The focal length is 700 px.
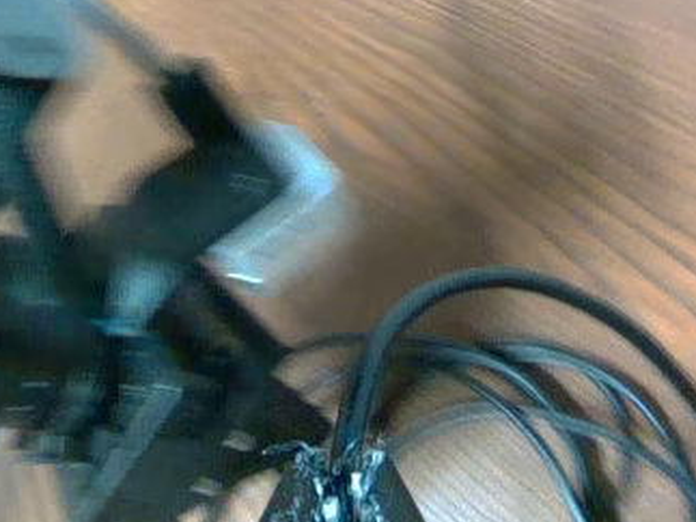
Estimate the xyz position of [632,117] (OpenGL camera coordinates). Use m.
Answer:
(0.134, 0.067, -0.333)

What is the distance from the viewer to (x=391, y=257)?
1.169 feet

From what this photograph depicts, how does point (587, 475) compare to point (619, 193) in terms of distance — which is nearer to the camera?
point (587, 475)

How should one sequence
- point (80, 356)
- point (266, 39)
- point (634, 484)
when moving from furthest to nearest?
point (266, 39), point (634, 484), point (80, 356)

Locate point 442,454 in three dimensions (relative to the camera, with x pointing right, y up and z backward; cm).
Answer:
(4.1, -8.4, -30.5)

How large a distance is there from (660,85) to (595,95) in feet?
0.095

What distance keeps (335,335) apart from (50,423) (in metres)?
0.174

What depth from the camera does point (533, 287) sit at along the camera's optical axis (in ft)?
1.047

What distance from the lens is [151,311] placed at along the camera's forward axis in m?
0.204

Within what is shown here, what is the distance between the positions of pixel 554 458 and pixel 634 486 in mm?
31

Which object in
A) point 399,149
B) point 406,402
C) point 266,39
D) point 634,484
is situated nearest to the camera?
point 634,484

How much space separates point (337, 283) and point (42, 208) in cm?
21.3

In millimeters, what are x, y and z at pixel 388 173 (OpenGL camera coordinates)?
(22, 47, -378)

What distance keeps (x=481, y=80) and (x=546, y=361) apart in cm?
16.0

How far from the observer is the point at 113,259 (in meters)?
0.202

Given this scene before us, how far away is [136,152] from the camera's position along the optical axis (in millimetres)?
473

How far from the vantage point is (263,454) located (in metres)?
0.227

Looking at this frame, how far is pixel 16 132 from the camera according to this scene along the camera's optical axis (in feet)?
0.468

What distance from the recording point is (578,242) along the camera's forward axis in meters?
0.319

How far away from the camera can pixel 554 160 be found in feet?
1.120

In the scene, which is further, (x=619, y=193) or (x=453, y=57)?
(x=453, y=57)

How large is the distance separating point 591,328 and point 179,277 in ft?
0.601

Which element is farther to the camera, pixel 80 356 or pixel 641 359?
pixel 641 359
